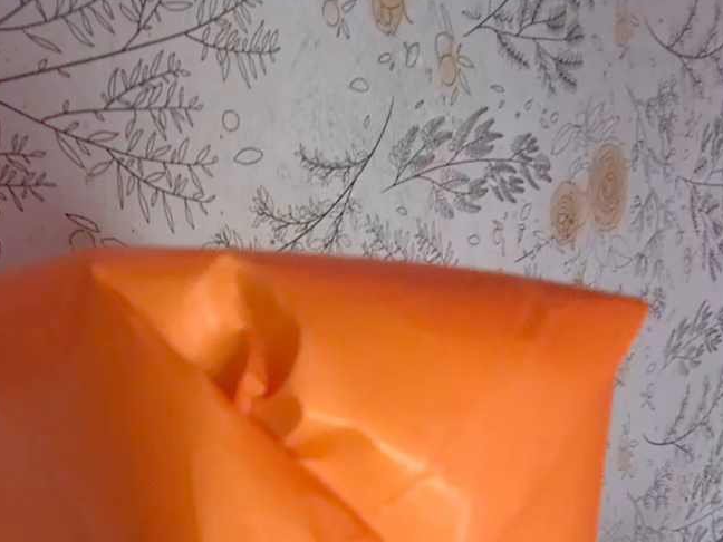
**between the spot at x=672, y=136 and the spot at x=465, y=326 which is further from camera**
the spot at x=672, y=136

**What's the depth of the spot at x=492, y=36 in this frame? Measure in cm. Round it.**
about 33cm

**Looking at this photo, is the spot at x=543, y=474 or the spot at x=232, y=395 farther from where the picture was taken?**
the spot at x=543, y=474

**Can you tell if the spot at x=193, y=457 is more than 3.5cm away from the camera?**
yep

**Guess how far the spot at x=484, y=282 is from the lens. Measure in cm. Round it.**
about 10cm

